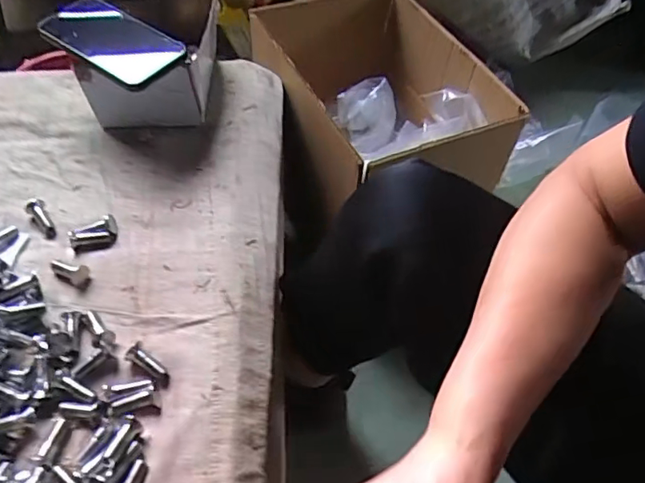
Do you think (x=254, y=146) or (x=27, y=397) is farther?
(x=254, y=146)

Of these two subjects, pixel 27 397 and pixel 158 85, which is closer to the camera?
pixel 27 397

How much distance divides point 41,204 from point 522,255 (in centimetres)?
47.0

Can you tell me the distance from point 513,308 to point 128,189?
0.422 meters

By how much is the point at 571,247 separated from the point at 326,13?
0.601 metres

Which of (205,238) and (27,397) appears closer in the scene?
(27,397)

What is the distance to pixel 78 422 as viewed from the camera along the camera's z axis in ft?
1.388

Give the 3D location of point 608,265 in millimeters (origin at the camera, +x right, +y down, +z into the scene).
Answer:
(172, 15, 333)

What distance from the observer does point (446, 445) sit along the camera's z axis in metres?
0.266

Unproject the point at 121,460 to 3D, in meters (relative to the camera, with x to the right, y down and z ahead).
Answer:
(-0.144, 0.157, 0.396)

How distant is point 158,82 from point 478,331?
1.435 ft

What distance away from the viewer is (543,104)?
115.4 centimetres

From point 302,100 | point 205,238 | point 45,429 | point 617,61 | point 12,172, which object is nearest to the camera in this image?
point 45,429

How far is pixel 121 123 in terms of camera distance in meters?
0.634

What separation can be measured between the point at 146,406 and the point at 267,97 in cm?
40.9

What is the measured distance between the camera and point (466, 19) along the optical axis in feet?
3.420

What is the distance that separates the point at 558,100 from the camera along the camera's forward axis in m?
1.164

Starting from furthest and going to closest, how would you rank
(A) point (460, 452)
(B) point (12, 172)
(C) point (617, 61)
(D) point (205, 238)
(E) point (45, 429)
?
1. (C) point (617, 61)
2. (B) point (12, 172)
3. (D) point (205, 238)
4. (E) point (45, 429)
5. (A) point (460, 452)

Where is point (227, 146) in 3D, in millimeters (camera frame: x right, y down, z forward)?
(-106, -106, 616)

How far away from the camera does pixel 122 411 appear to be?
16.91 inches

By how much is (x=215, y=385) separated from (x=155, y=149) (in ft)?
0.985

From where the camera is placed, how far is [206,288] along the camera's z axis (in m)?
0.504

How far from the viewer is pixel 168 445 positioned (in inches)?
16.23
